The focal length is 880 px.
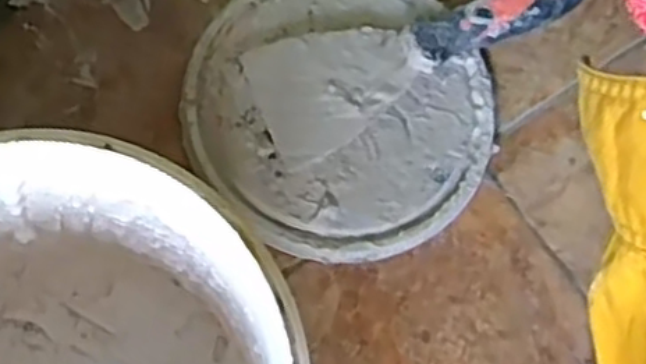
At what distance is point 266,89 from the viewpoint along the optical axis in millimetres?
505

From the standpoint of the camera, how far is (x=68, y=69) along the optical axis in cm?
50.9

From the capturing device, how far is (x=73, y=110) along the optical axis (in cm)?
50.6

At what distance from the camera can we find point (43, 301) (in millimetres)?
461

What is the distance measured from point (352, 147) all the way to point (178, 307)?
13.4 centimetres

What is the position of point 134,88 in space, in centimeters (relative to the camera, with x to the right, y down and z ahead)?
(-11.2, -5.6, 51.6)

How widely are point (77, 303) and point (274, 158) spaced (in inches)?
5.37

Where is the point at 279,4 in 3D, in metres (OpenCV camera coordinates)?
(-0.027, -0.104, 0.523)

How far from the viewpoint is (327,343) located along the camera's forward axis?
486mm

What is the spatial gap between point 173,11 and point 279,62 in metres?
0.077

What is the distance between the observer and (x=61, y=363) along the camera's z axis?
1.497 ft

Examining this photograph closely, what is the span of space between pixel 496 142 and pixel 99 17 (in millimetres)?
246

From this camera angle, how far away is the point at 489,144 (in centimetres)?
52.1

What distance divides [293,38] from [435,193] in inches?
4.70

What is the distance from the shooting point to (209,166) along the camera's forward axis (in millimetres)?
492

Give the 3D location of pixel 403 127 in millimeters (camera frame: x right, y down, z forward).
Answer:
(44, -31, 517)

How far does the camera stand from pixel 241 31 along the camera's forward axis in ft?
1.698

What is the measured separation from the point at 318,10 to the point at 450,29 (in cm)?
7.6
